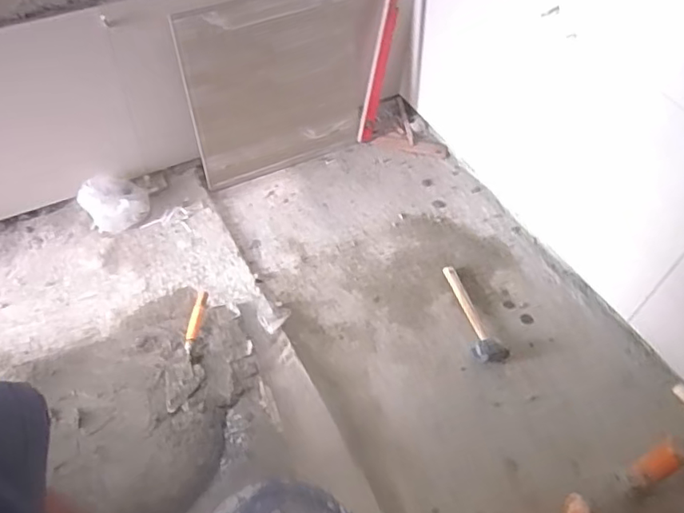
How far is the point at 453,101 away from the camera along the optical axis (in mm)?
2298

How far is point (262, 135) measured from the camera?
2.070 meters

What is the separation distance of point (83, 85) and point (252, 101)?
0.565m

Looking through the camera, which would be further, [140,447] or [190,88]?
[190,88]

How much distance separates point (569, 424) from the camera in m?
1.525

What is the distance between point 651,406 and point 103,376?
4.845ft

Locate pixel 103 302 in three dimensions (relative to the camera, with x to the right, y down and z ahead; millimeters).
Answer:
(-735, 142, 1696)

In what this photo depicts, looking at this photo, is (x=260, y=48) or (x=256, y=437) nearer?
(x=256, y=437)

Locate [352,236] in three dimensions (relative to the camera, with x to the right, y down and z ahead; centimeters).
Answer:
(3.4, -7.0, 195.6)

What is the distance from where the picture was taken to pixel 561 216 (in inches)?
75.35

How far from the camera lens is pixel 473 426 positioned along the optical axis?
1525 millimetres

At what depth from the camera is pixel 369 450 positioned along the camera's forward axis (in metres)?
1.469

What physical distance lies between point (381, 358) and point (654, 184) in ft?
2.806

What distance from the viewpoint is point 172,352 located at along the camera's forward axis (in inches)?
61.75

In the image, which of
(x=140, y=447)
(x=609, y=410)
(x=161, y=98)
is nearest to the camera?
(x=140, y=447)

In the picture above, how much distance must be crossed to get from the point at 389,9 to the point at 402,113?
451 millimetres

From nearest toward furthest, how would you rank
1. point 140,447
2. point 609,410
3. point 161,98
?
point 140,447
point 609,410
point 161,98

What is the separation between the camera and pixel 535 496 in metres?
1.412

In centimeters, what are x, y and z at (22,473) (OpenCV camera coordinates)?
(-18.5, 12.6, 31.6)

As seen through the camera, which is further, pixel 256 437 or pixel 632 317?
pixel 632 317

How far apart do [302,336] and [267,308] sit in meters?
0.138

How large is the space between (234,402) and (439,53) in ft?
5.027

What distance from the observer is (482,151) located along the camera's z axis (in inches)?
87.06
